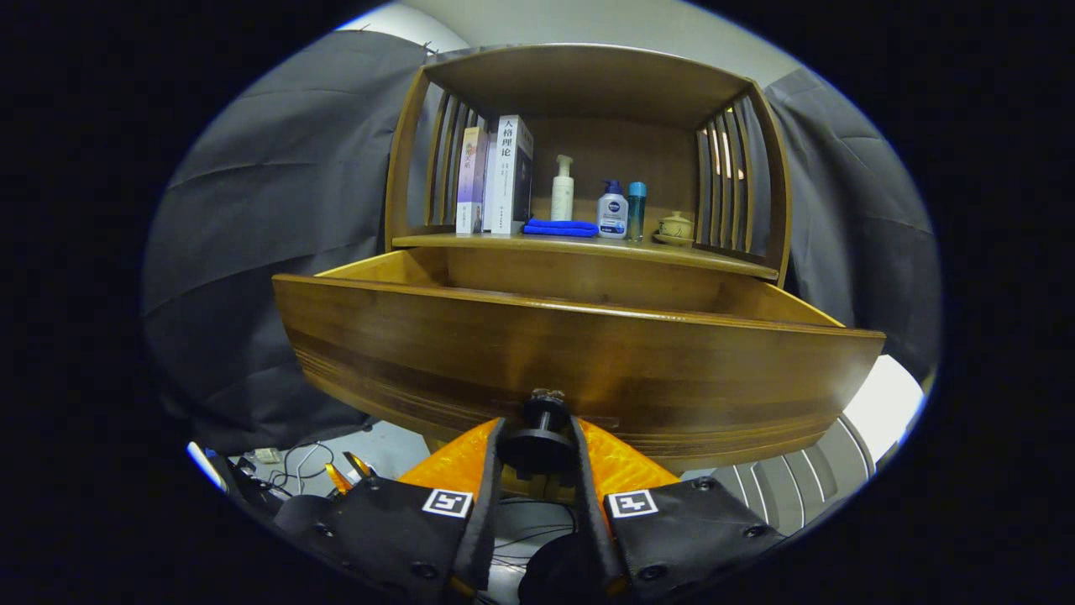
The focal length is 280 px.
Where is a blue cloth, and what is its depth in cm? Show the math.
Pixel: (539, 228)
Endpoints: (524, 226), (597, 230)
Size in the image = sqrt((597 - 524)^2 + (230 - 226)^2) = 73 px
Physical size: about 13.2 cm
Distance from the camera = focal length * physical size / size in the image = 280 * 13.2 / 73 = 50.6 cm
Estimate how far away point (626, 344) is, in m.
0.123
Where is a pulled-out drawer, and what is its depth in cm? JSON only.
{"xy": [689, 355], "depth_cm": 12.0}
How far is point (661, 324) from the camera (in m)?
0.117
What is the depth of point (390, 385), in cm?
16.4
